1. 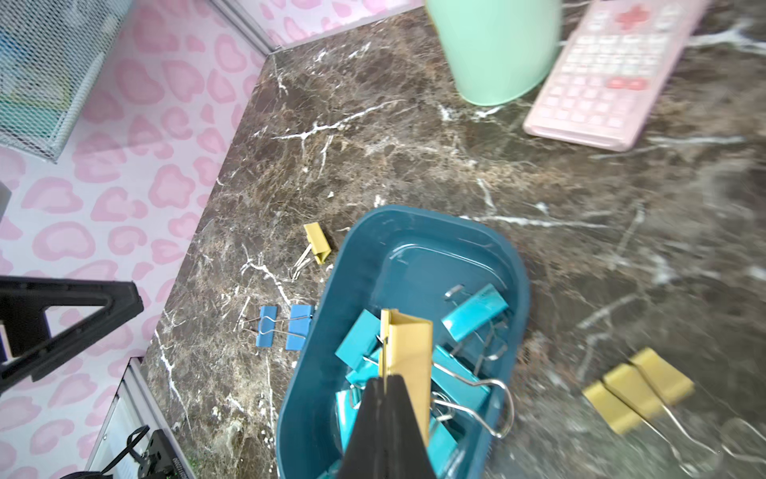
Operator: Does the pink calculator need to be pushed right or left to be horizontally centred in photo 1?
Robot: Left
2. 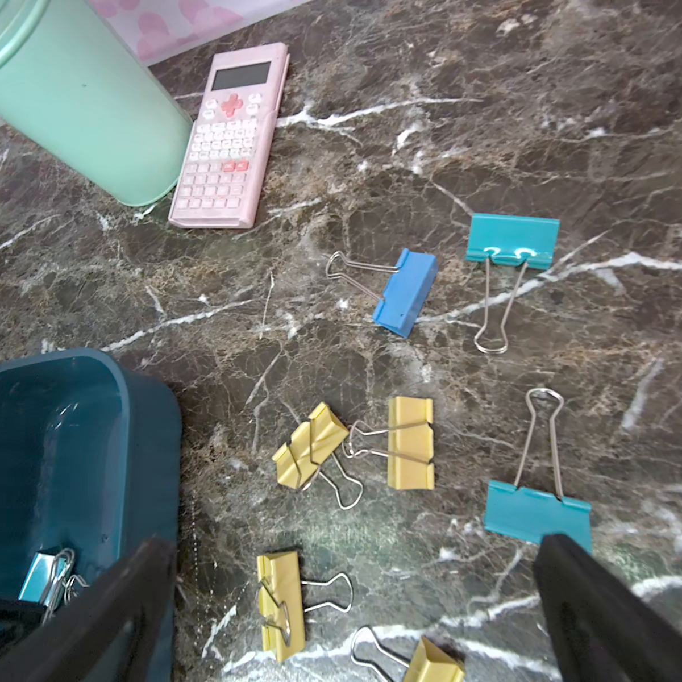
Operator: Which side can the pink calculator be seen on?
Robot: Left
